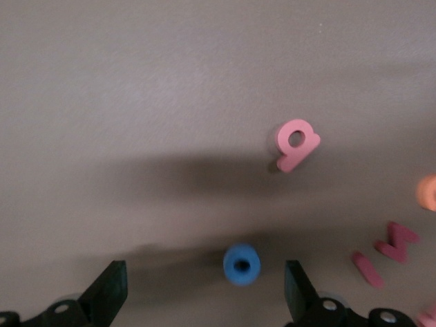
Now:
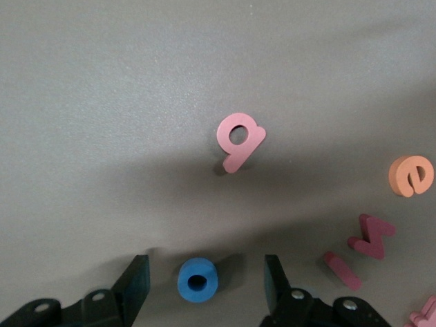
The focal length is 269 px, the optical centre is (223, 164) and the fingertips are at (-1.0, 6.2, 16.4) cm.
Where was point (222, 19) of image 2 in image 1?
[293, 32]
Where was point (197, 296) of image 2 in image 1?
[241, 279]
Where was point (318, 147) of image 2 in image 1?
[361, 158]
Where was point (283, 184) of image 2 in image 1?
[326, 187]
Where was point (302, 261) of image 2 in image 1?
[330, 258]
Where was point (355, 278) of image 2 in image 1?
[378, 277]
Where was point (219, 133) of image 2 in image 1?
[280, 135]
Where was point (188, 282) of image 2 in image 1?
[233, 266]
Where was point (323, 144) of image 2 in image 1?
[365, 156]
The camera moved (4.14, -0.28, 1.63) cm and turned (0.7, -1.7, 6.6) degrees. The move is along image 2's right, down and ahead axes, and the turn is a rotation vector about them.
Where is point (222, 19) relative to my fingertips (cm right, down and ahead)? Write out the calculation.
Same point in image 1: (293, 32)
Lens distortion: small
Without the rotation = (293, 32) rotated by (-0.7, 1.7, -6.6) degrees = (286, 27)
Disparity in x = 286 - 222 = 64 px
Pixels from centre = 286 - 223 = 63 px
Depth = (focal length · move right - pixels from centre · move ahead) / disparity = (269 · 4.14 - 63 · 1.63) / 64 = (1113.66 - 102.69) / 64 = 1010.97 / 64 = 15.8 cm
Right of the camera = (x - centre x) · depth / focal length = (222 - 223) · 15.8 / 269 = -0.1 cm
Down from the camera = (y - centre y) · depth / focal length = (19 - 164) · 15.8 / 269 = -8.5 cm
Offset = (right, down, depth) - fingertips = (-0.1, -8.5, 15.8) - (-1.0, 6.2, 16.4) = (0.9, -14.7, -0.6) cm
Between the fingers? no
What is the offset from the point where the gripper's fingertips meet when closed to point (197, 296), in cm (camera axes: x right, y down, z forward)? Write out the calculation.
Same point in image 1: (241, 279)
Lens distortion: small
Without the rotation = (241, 279) rotated by (-0.7, 1.7, -6.6) degrees = (263, 280)
Disparity in x = 263 - 197 = 66 px
Pixels from centre = 263 - 223 = 40 px
Depth = (focal length · move right - pixels from centre · move ahead) / disparity = (269 · 4.14 - 40 · 1.63) / 66 = (1113.66 - 65.2) / 66 = 1048.46 / 66 = 15.9 cm
Right of the camera = (x - centre x) · depth / focal length = (197 - 223) · 15.9 / 269 = -1.5 cm
Down from the camera = (y - centre y) · depth / focal length = (296 - 164) · 15.9 / 269 = 7.8 cm
Offset = (right, down, depth) - fingertips = (-1.5, 7.8, 15.9) - (-1.0, 6.2, 16.4) = (-0.5, 1.6, -0.5) cm
Between the fingers? maybe
